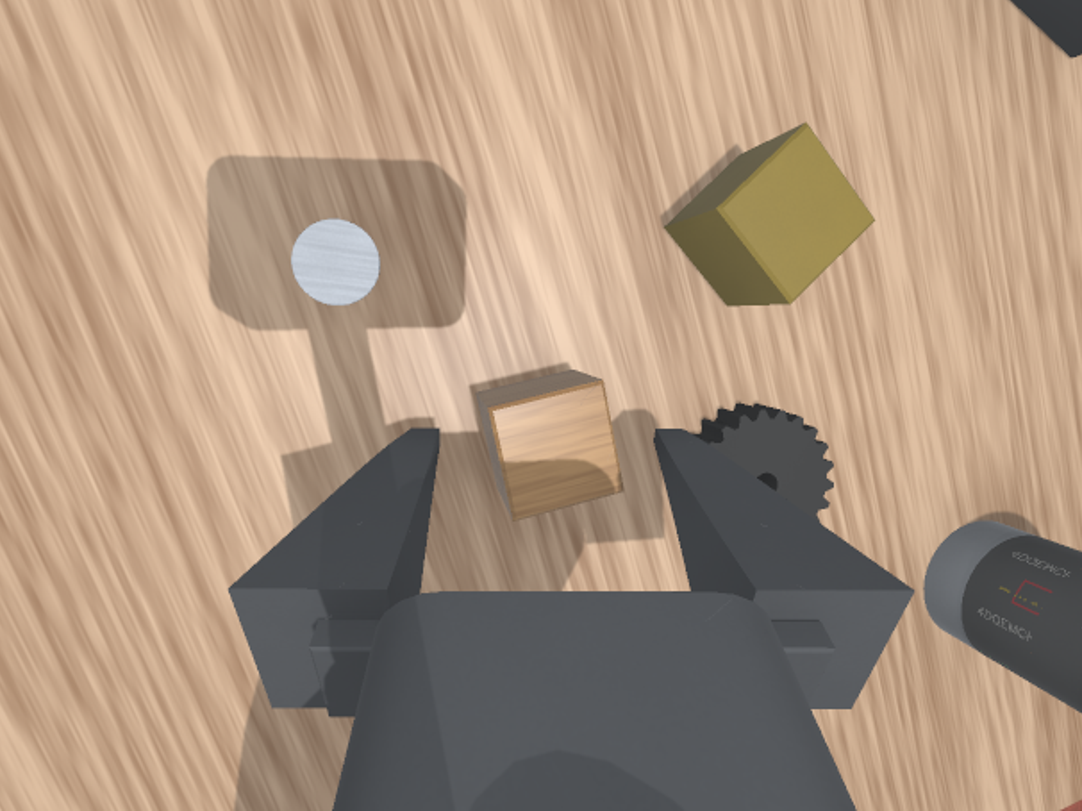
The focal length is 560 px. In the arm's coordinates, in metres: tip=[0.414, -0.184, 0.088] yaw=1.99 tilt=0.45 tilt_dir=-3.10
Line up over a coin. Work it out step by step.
Coin: at (336, 261)
Going straight down, the gripper lands at: (534, 423)
Offset right in the picture ~ -0.058 m
Offset up in the picture ~ 0.049 m
Picture right, in the arm's axes = (cos(yaw), sin(yaw)) = (cos(1.99), sin(1.99)) = (-0.407, 0.913)
Picture up, in the arm's axes = (-sin(yaw), cos(yaw)) = (-0.913, -0.407)
Move = offset right * picture right + offset up * picture up = -0.058 * (-0.407, 0.913) + 0.049 * (-0.913, -0.407) = (-0.021, -0.073) m
New position = tip + move = (0.414, -0.184) + (-0.021, -0.073) = (0.393, -0.257) m
Length of the move = sqrt((-0.021)**2 + (-0.073)**2) = 0.076 m
Lined up before the move (within 0.02 m)? 0.076 >= 0.02, so no
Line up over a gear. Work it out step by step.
Gear: at (774, 452)
Going straight down, the gripper lands at: (534, 423)
Offset right in the picture ~ 0.075 m
Offset up in the picture ~ -0.009 m
Picture right, in the arm's axes = (cos(yaw), sin(yaw)) = (cos(1.99), sin(1.99)) = (-0.407, 0.913)
Picture up, in the arm's axes = (-sin(yaw), cos(yaw)) = (-0.913, -0.407)
Move = offset right * picture right + offset up * picture up = 0.075 * (-0.407, 0.913) + (-0.009) * (-0.913, -0.407) = (-0.022, 0.072) m
New position = tip + move = (0.414, -0.184) + (-0.022, 0.072) = (0.392, -0.112) m
Length of the move = sqrt((-0.022)**2 + 0.072**2) = 0.075 m
Lined up before the move (within 0.02 m)? 0.075 >= 0.02, so no
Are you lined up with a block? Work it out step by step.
Block: at (772, 220)
Going straight down, the gripper lands at: (534, 423)
Offset right in the picture ~ 0.057 m
Offset up in the picture ~ 0.058 m
Picture right, in the arm's axes = (cos(yaw), sin(yaw)) = (cos(1.99), sin(1.99)) = (-0.407, 0.913)
Picture up, in the arm's axes = (-sin(yaw), cos(yaw)) = (-0.913, -0.407)
Move = offset right * picture right + offset up * picture up = 0.057 * (-0.407, 0.913) + 0.058 * (-0.913, -0.407) = (-0.076, 0.028) m
New position = tip + move = (0.414, -0.184) + (-0.076, 0.028) = (0.338, -0.156) m
Length of the move = sqrt((-0.076)**2 + 0.028**2) = 0.081 m
Lined up (within 0.02 m)? 0.081 >= 0.02, so no
